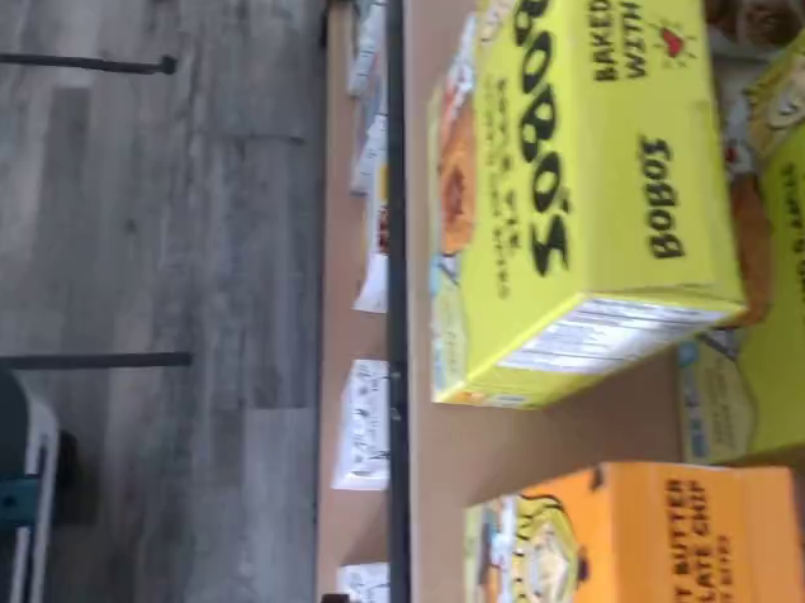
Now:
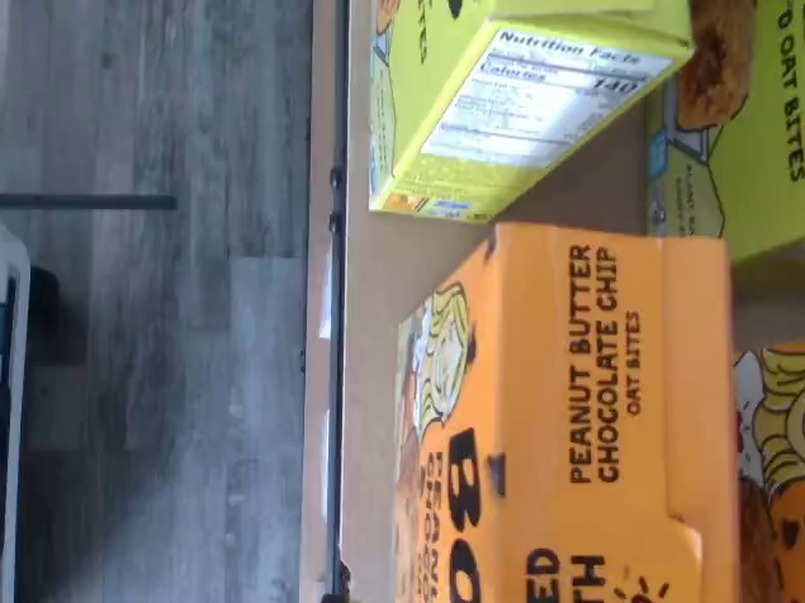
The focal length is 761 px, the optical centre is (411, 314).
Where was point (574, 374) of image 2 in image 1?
[679, 593]
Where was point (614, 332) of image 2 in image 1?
[708, 554]
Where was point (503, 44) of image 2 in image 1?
[591, 305]
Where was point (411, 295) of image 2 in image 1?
[471, 478]
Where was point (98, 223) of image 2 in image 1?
[114, 383]
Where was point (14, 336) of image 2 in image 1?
[41, 506]
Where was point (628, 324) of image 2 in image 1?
[719, 548]
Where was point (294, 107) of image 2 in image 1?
[306, 265]
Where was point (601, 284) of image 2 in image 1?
[694, 512]
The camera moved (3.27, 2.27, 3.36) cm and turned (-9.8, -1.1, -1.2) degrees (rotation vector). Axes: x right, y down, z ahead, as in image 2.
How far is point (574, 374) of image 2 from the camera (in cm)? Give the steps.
In image 1: (679, 593)
Lens distortion: small
Without the rotation = (679, 593) rotated by (9.8, 1.1, 1.2) degrees = (678, 459)
Shift in x = 678 - 574 = 104 px
Pixels from centre = 678 - 411 = 267 px
Depth = (focal length · move right - pixels from centre · move ahead) / shift = (761 · 3.27 - 267 · 3.36) / 104 = (2488.47 - 897.12) / 104 = 1591.35 / 104 = 15.3 cm
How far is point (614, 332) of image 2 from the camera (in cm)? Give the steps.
In image 1: (708, 554)
Lens distortion: small
Without the rotation = (708, 554) rotated by (9.8, 1.1, 1.2) degrees = (710, 424)
Shift in x = 710 - 614 = 96 px
Pixels from centre = 710 - 411 = 299 px
Depth = (focal length · move right - pixels from centre · move ahead) / shift = (761 · 3.27 - 299 · 3.36) / 96 = (2488.47 - 1004.64) / 96 = 1483.83 / 96 = 15.5 cm
